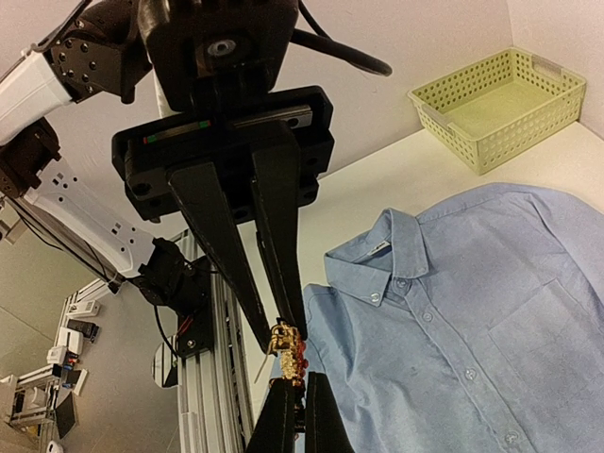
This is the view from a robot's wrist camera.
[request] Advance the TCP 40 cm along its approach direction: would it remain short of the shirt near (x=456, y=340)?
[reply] no
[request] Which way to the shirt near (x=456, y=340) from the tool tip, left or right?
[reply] right
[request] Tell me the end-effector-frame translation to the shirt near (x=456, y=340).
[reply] right by 18.7 cm, down by 17.3 cm, forward by 17.2 cm
